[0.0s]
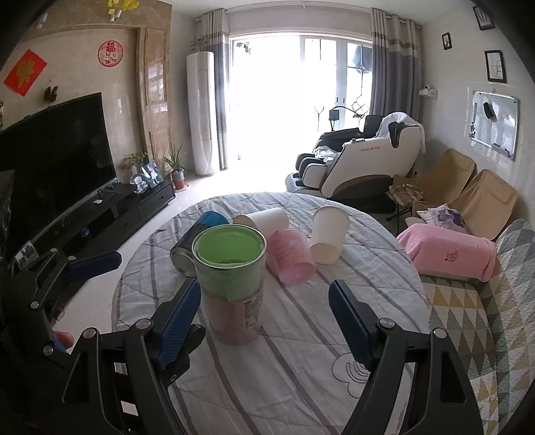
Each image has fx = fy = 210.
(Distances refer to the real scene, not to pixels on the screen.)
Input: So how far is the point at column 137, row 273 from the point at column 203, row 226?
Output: 0.147 metres.
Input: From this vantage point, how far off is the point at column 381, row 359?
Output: 0.053 metres.
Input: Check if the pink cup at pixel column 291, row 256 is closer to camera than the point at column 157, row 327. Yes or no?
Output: No.
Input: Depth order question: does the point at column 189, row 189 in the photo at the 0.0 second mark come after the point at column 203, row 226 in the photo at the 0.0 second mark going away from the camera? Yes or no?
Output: Yes.
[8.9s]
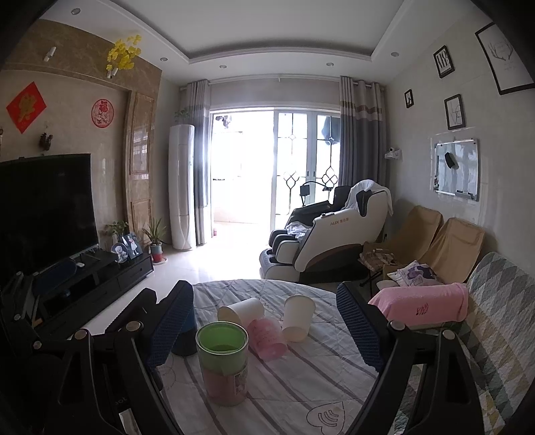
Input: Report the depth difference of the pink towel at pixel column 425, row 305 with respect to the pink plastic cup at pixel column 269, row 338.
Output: 0.367 metres.
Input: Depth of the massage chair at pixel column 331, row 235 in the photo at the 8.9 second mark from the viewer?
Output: 1.758 metres.
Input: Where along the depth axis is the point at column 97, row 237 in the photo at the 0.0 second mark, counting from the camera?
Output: 1.143 metres.
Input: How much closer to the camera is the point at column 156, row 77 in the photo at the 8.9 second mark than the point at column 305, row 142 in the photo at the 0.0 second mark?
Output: 0.848 metres.
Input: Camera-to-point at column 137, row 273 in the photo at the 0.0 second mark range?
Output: 0.307 metres.
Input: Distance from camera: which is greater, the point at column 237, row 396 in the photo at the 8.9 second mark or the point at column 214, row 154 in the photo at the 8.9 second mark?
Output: The point at column 214, row 154 in the photo at the 8.9 second mark.
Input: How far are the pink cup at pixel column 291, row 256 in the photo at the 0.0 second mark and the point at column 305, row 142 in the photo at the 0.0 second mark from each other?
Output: 2.742 metres.
